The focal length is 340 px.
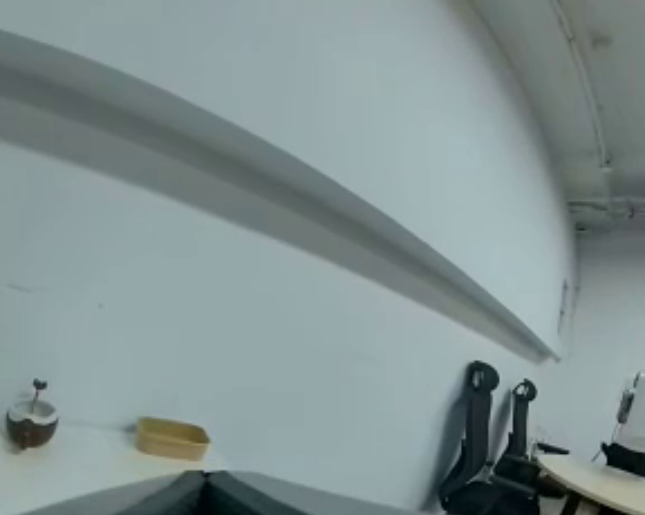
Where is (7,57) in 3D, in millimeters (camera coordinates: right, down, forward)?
(-568, -437, 437)

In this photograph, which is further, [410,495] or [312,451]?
[410,495]

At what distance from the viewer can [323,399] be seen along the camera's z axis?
113.1 centimetres

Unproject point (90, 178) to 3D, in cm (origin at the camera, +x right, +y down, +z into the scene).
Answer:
(-48.4, -19.2, 61.5)

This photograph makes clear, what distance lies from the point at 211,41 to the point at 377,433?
4.888 feet

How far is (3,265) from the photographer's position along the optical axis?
18.82 inches

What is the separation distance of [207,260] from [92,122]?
43.0 cm

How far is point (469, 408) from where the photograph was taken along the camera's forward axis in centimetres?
192.7

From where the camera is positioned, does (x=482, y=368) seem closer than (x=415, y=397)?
No

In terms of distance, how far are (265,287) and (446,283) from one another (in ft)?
3.555

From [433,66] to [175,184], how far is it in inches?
49.80

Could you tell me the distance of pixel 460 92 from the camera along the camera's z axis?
1.634m

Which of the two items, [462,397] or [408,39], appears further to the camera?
[462,397]

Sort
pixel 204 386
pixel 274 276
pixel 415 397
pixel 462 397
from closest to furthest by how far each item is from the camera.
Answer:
pixel 204 386 → pixel 274 276 → pixel 415 397 → pixel 462 397

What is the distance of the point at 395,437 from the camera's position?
148.8 cm

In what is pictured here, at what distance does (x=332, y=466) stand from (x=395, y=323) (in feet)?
2.025

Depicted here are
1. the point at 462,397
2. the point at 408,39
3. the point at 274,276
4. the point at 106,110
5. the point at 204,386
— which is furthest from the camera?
the point at 462,397

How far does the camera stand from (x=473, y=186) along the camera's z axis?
1.653 metres

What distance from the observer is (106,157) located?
64.0cm

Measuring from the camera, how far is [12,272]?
490mm

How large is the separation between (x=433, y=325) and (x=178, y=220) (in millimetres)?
1296

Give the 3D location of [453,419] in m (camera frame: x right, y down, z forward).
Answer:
(0.814, 0.910, 1.920)

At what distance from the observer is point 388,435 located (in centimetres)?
144.4
